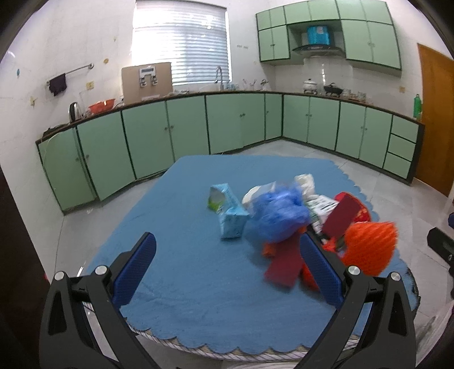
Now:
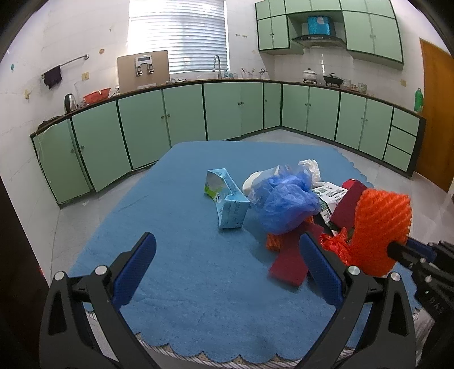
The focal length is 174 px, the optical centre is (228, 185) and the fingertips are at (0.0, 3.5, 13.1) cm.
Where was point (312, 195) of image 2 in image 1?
[303, 209]
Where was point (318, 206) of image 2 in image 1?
[308, 218]
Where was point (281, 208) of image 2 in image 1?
[274, 220]
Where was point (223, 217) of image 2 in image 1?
[224, 228]
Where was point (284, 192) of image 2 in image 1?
[277, 206]
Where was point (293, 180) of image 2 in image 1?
[286, 196]
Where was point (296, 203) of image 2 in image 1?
[287, 216]
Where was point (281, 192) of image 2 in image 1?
[275, 206]
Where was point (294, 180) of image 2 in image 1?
[287, 196]
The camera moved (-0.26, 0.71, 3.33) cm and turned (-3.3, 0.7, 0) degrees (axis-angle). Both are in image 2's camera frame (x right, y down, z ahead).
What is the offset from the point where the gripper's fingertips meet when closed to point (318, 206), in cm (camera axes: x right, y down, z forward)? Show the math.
Match in image 1: (308, 218)
Lens distortion: too large to triangulate
Depth ~ 20.8 cm
Right of the camera ~ 11.8 cm
Down from the camera ~ 2.7 cm
Offset = (right, down, depth) - fingertips = (11.8, 2.7, 20.8) - (0.0, 3.5, 13.1) = (11.8, -0.8, 7.7) cm
Between the fingers? no
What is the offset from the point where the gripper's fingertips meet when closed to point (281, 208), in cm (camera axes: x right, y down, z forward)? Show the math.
Match in image 1: (274, 220)
Lens distortion: small
Corrected for the turn = (274, 220) rotated by (3.3, -0.7, 0) degrees = (271, 210)
Parallax in x = 271 - 281 = -10 px
Pixels from centre = 271 - 228 = 43 px
Depth = (focal length * move right - pixels from centre * move ahead) / parallax = (174 * (-0.26) - 43 * 3.33) / (-10) = (-45.24 - 143.19) / (-10) = -188.43 / (-10) = 18.8 cm
Right of the camera ~ 5.9 cm
Down from the camera ~ 2.5 cm
Offset = (right, down, depth) - fingertips = (5.9, 2.5, 18.8) - (0.0, 3.5, 13.1) = (5.9, -1.0, 5.7) cm
Between the fingers? no
